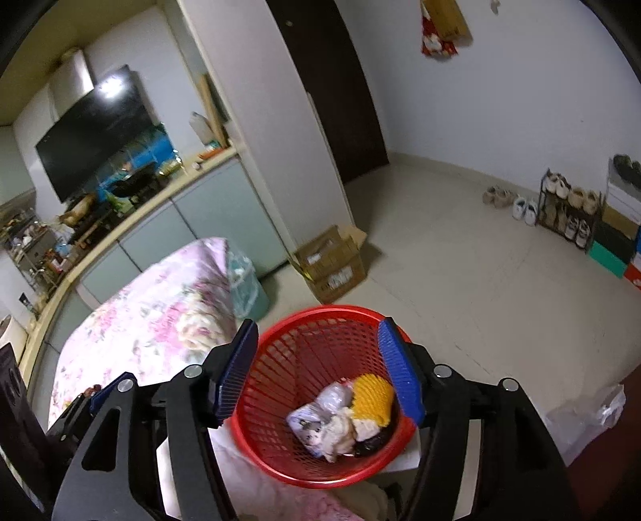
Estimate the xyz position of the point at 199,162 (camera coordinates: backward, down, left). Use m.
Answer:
(-1.049, -0.497, 0.588)

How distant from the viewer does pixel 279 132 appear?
2.793 feet

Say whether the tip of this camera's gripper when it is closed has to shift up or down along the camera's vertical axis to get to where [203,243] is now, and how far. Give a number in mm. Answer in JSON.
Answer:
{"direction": "up", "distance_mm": 85}

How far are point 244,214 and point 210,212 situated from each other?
0.18m

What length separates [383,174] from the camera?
2049 mm

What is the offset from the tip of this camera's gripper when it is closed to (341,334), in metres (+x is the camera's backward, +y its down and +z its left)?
(-0.174, 0.054, -0.028)

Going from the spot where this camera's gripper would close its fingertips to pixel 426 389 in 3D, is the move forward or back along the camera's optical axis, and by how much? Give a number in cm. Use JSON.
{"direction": "back", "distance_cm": 6.1}

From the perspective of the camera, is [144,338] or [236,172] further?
[236,172]

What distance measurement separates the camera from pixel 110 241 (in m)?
0.90

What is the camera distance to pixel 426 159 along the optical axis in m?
1.83

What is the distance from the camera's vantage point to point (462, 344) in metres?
0.79

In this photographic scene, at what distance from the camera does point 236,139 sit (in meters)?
0.90

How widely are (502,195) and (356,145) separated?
130.9 cm

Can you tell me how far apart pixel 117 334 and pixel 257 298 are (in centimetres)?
80.4

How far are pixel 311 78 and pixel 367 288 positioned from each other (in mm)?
1642

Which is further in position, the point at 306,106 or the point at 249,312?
the point at 249,312

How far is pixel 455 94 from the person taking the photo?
1.18m

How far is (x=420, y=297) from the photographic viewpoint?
3.336ft

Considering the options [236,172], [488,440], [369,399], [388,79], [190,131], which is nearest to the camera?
[488,440]

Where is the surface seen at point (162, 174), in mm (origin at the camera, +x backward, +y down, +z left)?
(-1244, -552, 976)

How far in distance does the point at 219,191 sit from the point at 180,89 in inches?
35.10

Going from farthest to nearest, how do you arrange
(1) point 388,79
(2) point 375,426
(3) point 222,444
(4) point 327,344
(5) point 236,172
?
(1) point 388,79 → (5) point 236,172 → (4) point 327,344 → (2) point 375,426 → (3) point 222,444

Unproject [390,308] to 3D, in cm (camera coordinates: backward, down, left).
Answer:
(-103.5, 19.9, -31.7)

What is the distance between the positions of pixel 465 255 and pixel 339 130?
1456 millimetres

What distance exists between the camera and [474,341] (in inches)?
30.42

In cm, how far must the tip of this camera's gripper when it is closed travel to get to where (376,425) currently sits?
20.1

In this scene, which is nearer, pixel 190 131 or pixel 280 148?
pixel 280 148
